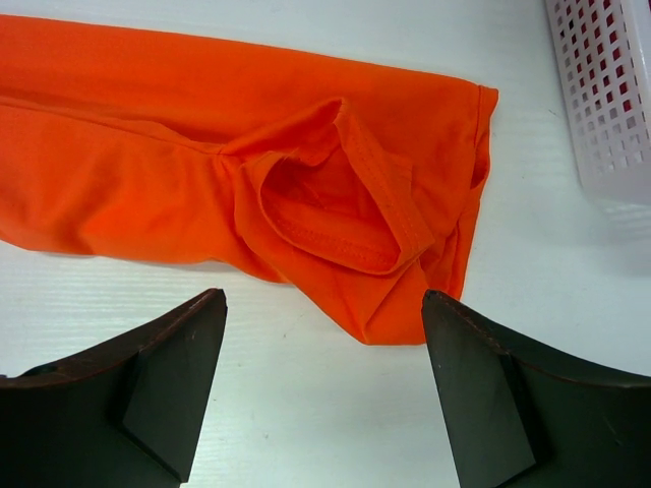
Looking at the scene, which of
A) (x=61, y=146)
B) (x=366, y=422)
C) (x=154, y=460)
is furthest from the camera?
(x=366, y=422)

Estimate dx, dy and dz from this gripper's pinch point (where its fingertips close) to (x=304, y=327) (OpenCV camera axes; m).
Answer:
(-0.012, 0.038, 0.129)

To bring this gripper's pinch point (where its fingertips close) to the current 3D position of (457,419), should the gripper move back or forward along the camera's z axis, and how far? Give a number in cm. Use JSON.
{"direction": "back", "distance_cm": 4.0}

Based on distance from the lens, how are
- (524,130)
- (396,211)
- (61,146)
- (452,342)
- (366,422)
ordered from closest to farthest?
(452,342) < (396,211) < (61,146) < (366,422) < (524,130)

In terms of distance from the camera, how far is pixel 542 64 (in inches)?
12.21

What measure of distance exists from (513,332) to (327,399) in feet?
0.669

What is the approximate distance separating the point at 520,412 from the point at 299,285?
0.161 m

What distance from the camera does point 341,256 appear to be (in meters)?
0.214

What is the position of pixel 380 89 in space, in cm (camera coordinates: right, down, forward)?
(4.0, -10.3, 26.9)

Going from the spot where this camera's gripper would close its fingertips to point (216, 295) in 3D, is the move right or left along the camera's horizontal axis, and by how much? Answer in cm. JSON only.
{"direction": "left", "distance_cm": 3.6}

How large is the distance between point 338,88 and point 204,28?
10.5 centimetres

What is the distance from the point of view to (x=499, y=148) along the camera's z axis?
0.989 ft

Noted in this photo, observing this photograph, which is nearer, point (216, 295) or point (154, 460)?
point (154, 460)

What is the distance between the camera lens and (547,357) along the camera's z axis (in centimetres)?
8.0

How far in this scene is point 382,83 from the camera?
0.270 metres

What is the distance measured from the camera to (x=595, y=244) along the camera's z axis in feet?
1.002

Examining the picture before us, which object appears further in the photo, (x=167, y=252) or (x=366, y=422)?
(x=366, y=422)

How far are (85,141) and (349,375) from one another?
226 mm

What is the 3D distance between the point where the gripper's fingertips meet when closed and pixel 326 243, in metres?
0.069

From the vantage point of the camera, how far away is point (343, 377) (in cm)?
27.9

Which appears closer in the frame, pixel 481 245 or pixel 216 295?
pixel 216 295

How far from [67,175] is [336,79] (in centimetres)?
18.3

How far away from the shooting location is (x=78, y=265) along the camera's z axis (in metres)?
0.264

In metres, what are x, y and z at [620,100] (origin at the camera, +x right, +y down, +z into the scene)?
(0.178, -0.085, 0.236)

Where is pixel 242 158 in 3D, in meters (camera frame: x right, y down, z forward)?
(-0.049, -0.052, 0.248)

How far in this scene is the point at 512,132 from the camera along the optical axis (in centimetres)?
30.4

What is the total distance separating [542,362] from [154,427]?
0.272 feet
